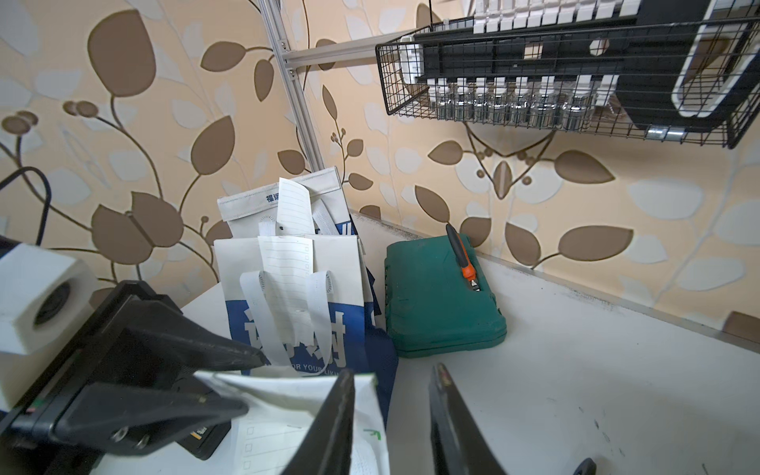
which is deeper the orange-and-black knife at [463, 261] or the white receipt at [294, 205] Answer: orange-and-black knife
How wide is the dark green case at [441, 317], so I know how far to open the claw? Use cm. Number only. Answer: 19.0
